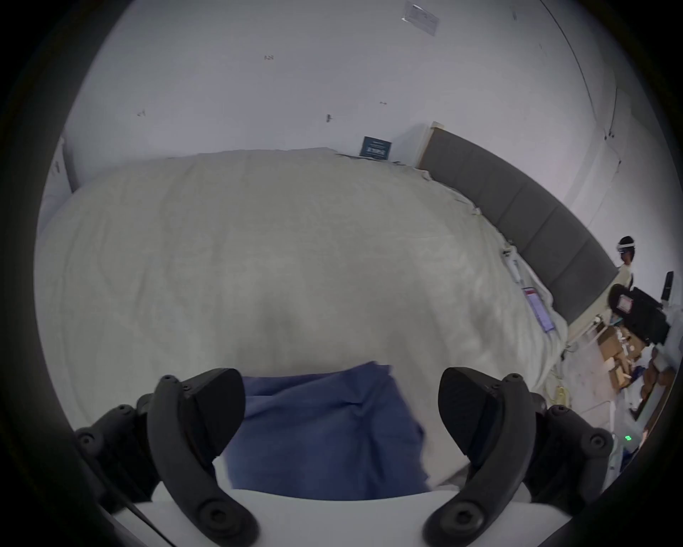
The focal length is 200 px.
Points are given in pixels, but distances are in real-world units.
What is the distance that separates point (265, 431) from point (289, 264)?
0.25m

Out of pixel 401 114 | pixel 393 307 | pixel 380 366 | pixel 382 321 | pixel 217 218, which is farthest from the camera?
pixel 401 114

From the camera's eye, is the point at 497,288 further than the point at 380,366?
Yes

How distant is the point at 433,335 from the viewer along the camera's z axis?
30.7 cm

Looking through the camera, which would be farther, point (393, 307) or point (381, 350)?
point (393, 307)

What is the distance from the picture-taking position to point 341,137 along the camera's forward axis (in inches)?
35.80

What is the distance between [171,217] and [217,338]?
0.32m

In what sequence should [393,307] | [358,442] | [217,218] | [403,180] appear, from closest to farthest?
[358,442], [393,307], [217,218], [403,180]

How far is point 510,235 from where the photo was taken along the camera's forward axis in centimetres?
58.8

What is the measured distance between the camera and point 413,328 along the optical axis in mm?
309

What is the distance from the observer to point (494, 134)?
1.02m

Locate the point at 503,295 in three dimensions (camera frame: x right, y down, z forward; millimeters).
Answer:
(433, 58, 426)

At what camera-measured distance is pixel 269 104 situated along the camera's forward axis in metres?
0.67

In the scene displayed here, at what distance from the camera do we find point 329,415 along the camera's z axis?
7.59 inches

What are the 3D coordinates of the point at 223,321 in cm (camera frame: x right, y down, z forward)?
(-16.1, 6.4, 23.9)

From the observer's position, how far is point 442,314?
13.51 inches

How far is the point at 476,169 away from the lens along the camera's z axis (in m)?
0.69

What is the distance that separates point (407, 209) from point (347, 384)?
0.52m

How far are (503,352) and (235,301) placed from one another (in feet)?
1.66

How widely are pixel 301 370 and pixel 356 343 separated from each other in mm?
85

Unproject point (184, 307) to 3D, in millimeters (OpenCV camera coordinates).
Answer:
(-228, 49, 230)

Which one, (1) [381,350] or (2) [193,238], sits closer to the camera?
(1) [381,350]

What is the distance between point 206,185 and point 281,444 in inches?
23.89
